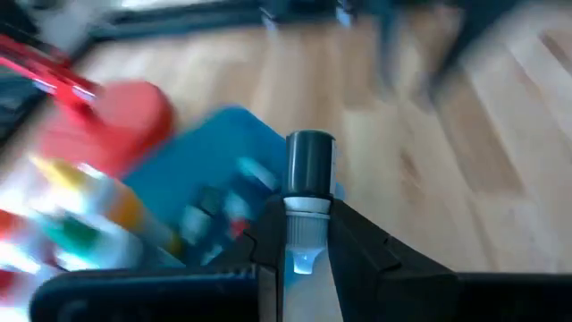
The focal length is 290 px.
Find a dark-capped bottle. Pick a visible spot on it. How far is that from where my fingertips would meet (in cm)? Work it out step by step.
Where the fingertips would meet: at (314, 213), depth ~ 11.0 cm
Dark-capped bottle: at (307, 182), depth ~ 9.8 cm
Forward = object depth - fingertip depth = 9.8 - 11.0 = -1.2 cm
Right of the fingertips ~ -0.3 cm
Down from the fingertips ~ -1.2 cm
Total distance = sqrt(forward**2 + right**2 + down**2) = sqrt((-1.2)**2 + (-0.3)**2 + (-1.2)**2) = 1.7 cm
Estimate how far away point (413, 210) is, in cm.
22.7
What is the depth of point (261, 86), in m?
0.356
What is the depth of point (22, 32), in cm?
26.9
